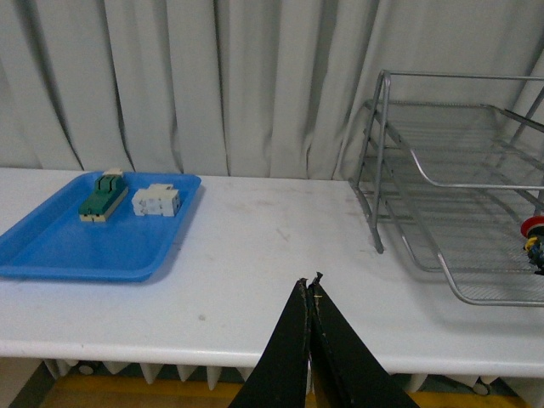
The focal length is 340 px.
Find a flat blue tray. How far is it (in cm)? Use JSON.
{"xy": [51, 246], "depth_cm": 54.4}
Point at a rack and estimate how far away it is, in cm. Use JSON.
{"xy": [382, 162], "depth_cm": 58.3}
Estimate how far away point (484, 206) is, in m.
0.69
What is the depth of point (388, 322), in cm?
42.7
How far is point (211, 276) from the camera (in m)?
0.49
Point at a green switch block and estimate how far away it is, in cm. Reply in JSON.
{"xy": [103, 195], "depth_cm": 63.2}
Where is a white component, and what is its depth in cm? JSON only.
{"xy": [155, 201], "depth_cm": 62.0}
